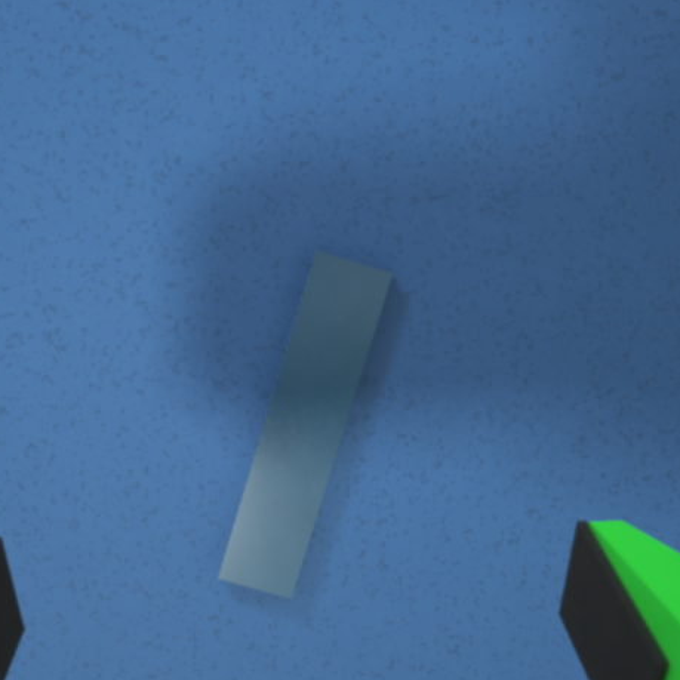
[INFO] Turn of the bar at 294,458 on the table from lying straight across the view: 73°
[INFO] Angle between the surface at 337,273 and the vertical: 90°
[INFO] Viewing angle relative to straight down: 8°
